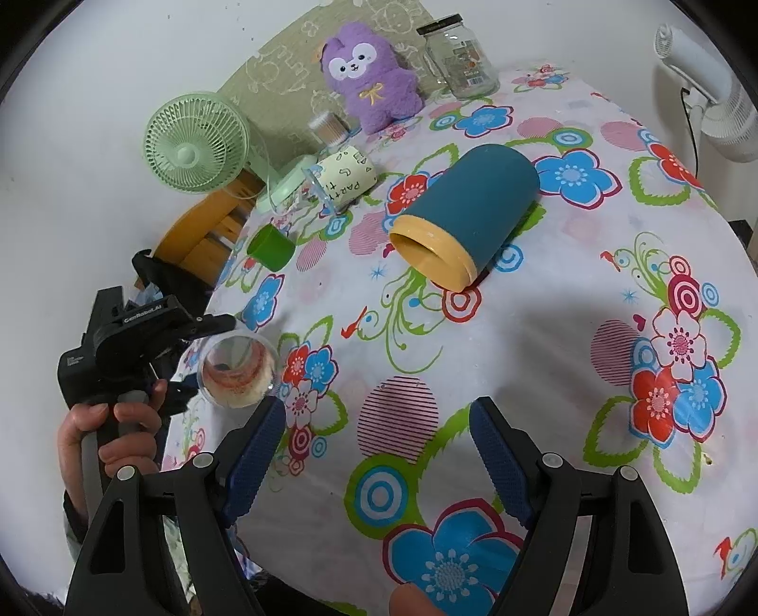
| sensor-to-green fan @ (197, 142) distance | 35.3 centimeters |
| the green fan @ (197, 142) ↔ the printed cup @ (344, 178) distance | 30.9 centimeters |
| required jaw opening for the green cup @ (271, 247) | 4.8 centimeters |
